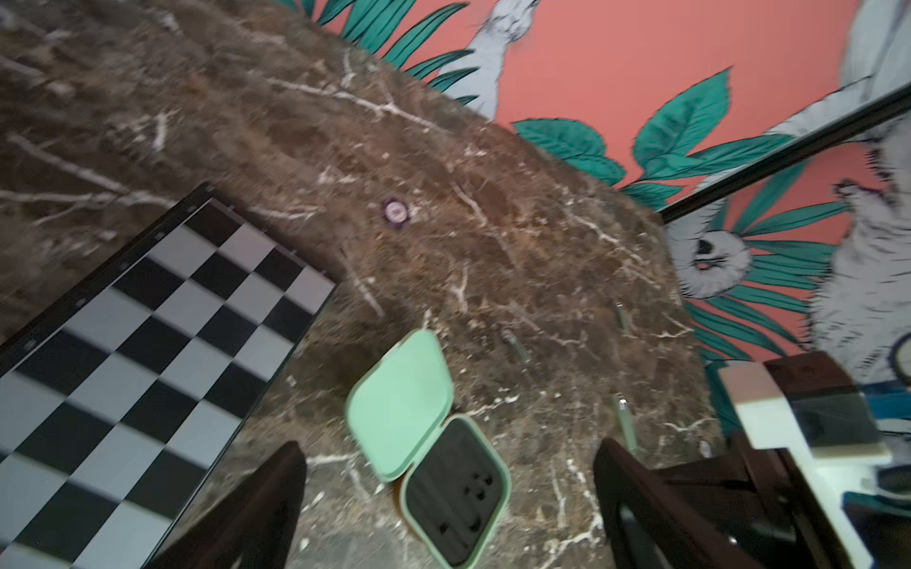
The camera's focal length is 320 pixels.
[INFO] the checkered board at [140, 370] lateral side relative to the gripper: Left
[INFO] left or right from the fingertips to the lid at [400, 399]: Left
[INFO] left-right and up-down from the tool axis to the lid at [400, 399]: Left by 4 cm / down by 14 cm
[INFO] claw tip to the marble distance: 42 cm
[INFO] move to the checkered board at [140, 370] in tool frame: Left by 21 cm / down by 7 cm / forward by 11 cm
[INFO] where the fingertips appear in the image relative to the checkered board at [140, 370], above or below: Below
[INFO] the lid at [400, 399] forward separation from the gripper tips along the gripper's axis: 15 cm
